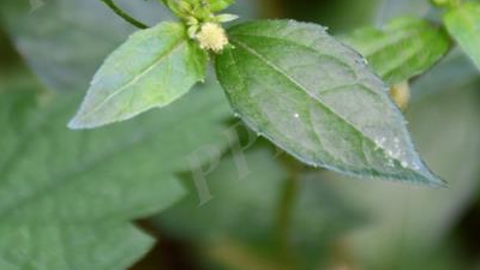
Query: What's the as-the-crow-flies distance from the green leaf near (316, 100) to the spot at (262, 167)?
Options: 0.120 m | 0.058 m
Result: 0.120 m
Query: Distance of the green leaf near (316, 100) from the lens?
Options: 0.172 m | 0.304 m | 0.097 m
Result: 0.304 m
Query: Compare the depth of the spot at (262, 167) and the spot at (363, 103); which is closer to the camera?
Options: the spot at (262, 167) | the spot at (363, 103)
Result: the spot at (363, 103)
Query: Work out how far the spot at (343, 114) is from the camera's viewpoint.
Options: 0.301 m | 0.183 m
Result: 0.301 m
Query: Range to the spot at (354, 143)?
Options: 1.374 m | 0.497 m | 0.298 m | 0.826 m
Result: 0.298 m
